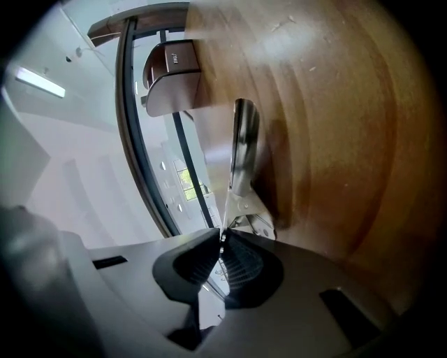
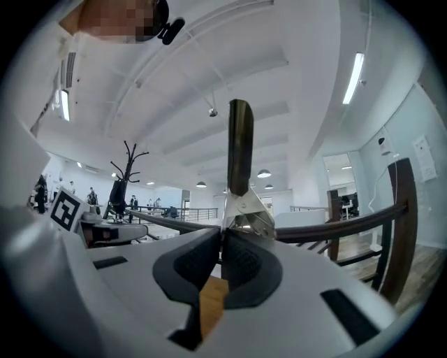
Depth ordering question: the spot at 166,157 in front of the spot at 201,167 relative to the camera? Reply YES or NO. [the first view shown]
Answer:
NO.
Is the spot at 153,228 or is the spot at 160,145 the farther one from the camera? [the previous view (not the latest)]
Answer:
The spot at 160,145.
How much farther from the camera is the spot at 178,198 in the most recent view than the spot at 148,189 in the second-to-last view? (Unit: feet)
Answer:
19.9 feet.
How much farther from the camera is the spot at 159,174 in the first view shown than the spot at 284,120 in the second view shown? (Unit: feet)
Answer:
8.4 feet.
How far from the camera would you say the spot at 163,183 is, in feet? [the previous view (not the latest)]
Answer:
About 18.5 feet.
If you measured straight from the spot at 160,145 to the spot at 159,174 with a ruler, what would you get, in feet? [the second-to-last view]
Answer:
About 5.4 feet.
